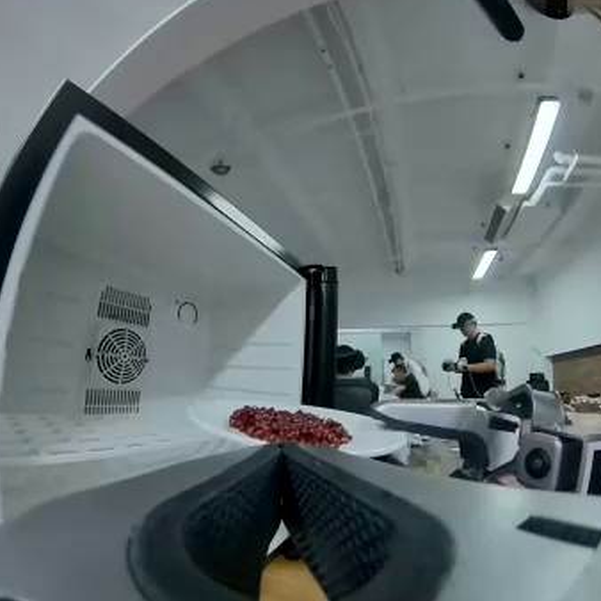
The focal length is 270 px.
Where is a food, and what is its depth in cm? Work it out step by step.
Location: (290, 427)
Opposite edges: (229, 419), (351, 435)
Size in pixels = sqrt((351 - 229)**2 + (435 - 419)**2) = 123 px
Actual size ~ 8.2 cm
Distance = focal length * actual size / size in pixels = 270 * 8.2 / 123 = 18.0 cm
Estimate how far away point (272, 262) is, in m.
0.37
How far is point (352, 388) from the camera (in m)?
1.33
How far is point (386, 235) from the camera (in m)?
3.94
